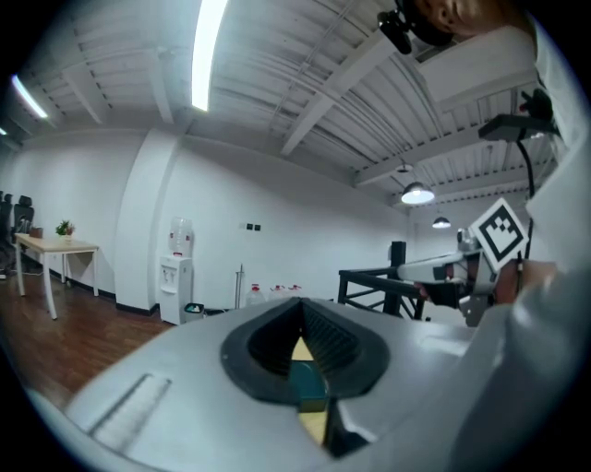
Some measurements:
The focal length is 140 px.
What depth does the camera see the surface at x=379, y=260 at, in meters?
I'd estimate 3.115 meters.
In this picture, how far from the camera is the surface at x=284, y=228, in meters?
It's roughly 2.085 meters from the lens.
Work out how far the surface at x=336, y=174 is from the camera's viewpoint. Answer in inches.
It's about 99.2 inches away.
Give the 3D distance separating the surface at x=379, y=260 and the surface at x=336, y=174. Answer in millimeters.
Roughly 2303 millimeters.
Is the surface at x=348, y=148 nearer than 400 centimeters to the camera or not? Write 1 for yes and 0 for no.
1
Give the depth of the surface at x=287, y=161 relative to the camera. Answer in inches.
The surface at x=287, y=161 sits about 81.4 inches away.
